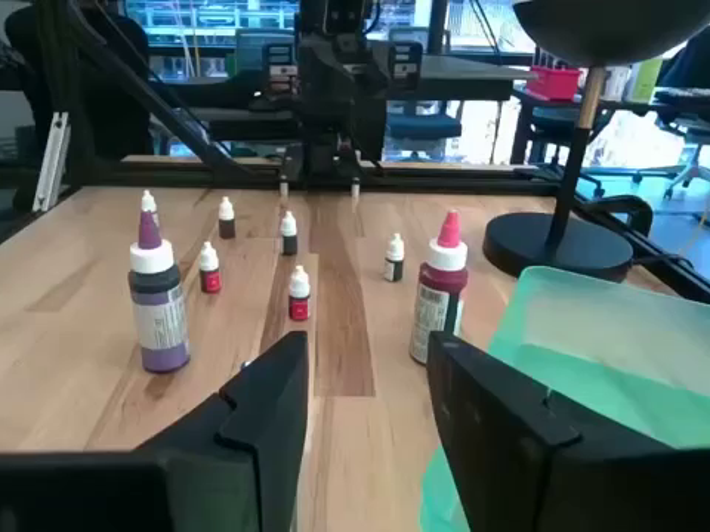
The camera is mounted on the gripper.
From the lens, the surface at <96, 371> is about 0.34 m away.
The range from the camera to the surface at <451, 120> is 3.39 m.
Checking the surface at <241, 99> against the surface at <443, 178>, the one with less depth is the surface at <443, 178>.
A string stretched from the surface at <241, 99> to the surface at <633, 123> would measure 3.55 m.
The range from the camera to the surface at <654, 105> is 2.27 m.
